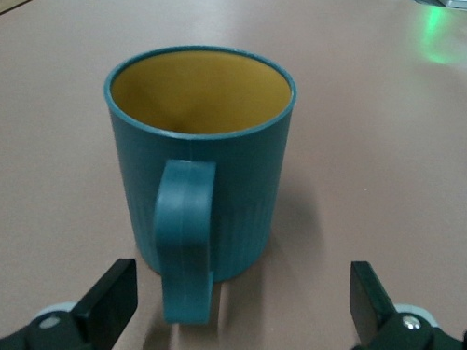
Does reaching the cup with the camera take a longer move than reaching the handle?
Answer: Yes
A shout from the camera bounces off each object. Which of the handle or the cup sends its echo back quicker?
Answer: The handle
